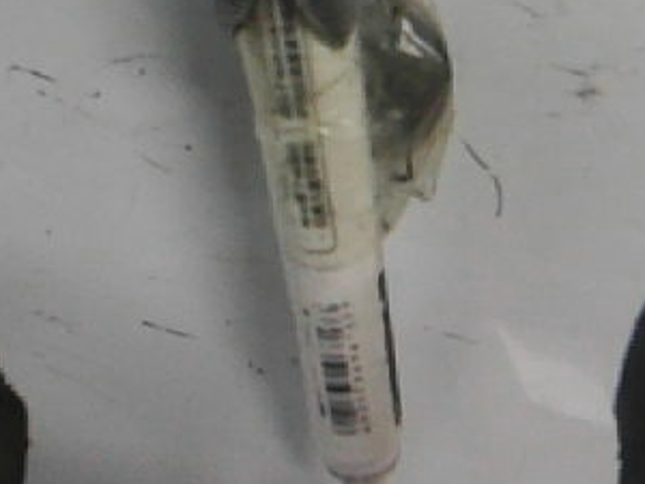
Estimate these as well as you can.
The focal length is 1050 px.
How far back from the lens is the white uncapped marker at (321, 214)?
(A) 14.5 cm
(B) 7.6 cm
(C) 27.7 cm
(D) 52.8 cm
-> (A) 14.5 cm
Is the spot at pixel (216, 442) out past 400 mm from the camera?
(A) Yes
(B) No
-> (B) No
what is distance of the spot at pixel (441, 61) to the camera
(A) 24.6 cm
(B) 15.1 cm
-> (B) 15.1 cm
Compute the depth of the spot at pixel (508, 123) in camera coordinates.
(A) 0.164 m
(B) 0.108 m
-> (A) 0.164 m
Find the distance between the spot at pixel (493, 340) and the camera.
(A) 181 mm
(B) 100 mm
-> (A) 181 mm
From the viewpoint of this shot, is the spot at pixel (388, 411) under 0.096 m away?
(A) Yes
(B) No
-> (B) No
